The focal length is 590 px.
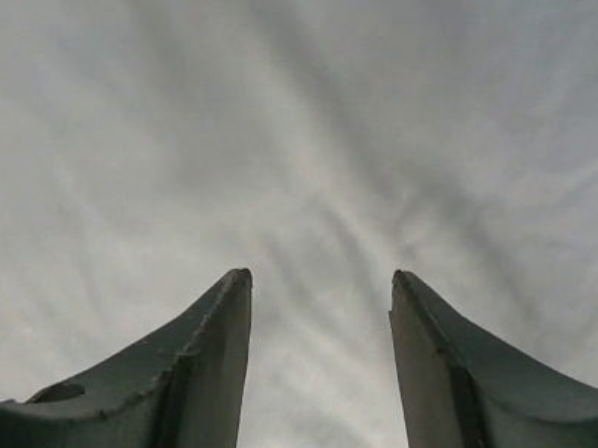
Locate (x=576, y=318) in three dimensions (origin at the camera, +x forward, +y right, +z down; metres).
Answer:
(0.231, 0.112, 0.038)

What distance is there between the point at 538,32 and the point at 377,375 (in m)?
0.152

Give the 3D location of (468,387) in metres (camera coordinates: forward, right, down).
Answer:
(0.077, 0.022, 0.022)

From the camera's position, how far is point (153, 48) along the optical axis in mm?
199

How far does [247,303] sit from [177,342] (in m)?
0.051

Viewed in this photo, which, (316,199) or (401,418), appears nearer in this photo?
(316,199)

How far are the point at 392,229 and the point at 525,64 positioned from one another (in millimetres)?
75

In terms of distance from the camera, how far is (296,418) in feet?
0.882

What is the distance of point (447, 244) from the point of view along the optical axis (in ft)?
0.727

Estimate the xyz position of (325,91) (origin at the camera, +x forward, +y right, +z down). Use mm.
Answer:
(199, 9, -45)

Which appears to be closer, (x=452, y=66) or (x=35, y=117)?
(x=452, y=66)

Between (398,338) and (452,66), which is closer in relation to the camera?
(398,338)

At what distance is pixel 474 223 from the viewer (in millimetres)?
217

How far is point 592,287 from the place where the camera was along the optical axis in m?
0.224

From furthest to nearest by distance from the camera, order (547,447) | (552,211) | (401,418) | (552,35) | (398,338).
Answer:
1. (401,418)
2. (552,211)
3. (552,35)
4. (398,338)
5. (547,447)

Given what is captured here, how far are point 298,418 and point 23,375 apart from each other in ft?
0.417

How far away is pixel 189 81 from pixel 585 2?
0.434 ft

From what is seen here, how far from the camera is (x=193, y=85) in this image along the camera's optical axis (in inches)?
8.01

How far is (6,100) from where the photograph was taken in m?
0.213

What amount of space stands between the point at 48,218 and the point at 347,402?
0.484 ft

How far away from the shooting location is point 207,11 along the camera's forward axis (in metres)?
0.192

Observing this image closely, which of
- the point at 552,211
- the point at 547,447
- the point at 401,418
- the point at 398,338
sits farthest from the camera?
the point at 401,418

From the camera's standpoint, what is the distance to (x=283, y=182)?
0.216 meters
